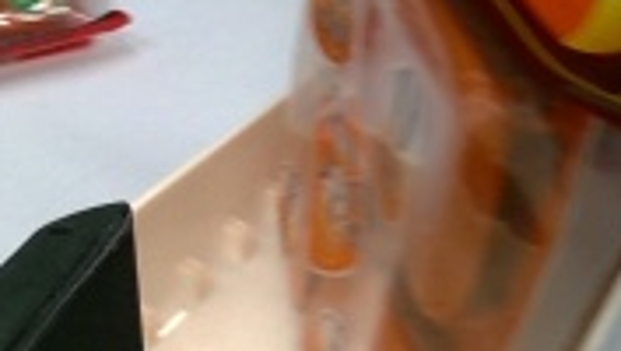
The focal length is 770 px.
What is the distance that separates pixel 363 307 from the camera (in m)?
0.191

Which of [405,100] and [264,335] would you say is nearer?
[405,100]

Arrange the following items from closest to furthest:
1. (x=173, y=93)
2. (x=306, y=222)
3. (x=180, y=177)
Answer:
(x=306, y=222), (x=180, y=177), (x=173, y=93)

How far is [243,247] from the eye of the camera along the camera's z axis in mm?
289

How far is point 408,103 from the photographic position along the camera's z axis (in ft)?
0.551

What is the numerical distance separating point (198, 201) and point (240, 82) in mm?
136

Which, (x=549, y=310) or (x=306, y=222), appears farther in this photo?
(x=306, y=222)

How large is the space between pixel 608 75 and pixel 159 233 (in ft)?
0.553

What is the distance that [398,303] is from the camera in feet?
0.563

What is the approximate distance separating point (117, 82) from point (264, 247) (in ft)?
0.470

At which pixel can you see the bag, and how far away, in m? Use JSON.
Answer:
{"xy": [492, 124], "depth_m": 0.142}

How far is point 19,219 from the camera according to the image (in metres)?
0.314

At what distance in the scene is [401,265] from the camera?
170mm

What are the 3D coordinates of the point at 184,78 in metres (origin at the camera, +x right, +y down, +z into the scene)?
(-0.064, -0.049, 0.391)

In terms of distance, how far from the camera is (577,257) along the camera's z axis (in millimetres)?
138

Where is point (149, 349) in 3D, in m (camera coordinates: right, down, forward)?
(-0.055, 0.059, 0.260)

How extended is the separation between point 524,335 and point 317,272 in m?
0.087

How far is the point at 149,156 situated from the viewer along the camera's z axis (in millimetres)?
345
